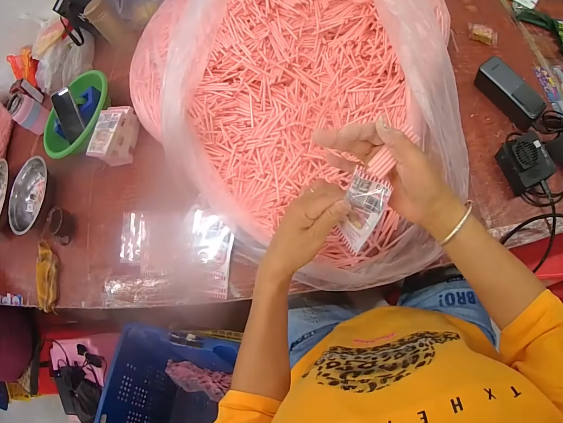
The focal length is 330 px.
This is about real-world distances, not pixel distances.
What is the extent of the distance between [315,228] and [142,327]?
0.611 m

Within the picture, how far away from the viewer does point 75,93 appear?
2.172 ft

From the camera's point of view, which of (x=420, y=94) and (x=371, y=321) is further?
(x=371, y=321)

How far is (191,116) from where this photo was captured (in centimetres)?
51.0

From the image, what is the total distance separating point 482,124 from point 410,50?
18.9 centimetres

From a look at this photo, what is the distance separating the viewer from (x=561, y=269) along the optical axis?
22.09 inches

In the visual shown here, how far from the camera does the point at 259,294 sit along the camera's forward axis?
39.1cm

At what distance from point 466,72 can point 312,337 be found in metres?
0.560

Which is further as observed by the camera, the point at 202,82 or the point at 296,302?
the point at 296,302

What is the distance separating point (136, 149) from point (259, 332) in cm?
48.0

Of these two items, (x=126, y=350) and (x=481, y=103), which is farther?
(x=126, y=350)

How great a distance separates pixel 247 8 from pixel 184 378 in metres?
0.917

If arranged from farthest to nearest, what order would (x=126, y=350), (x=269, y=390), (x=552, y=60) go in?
(x=126, y=350)
(x=552, y=60)
(x=269, y=390)

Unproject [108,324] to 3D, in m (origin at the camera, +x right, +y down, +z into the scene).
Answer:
(-0.839, 0.546, 1.383)

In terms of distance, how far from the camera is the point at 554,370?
204mm

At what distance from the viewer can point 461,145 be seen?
0.405 m

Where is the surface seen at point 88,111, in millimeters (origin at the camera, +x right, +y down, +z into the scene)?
(-457, -221, 658)

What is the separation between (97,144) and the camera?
0.600 m

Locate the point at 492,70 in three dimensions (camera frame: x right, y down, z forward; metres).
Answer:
(0.345, -0.232, 0.434)

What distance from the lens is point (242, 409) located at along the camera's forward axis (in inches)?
14.31

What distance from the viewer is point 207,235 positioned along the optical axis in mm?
534

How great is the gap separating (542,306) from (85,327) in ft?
5.645

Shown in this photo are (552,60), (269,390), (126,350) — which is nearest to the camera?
(269,390)
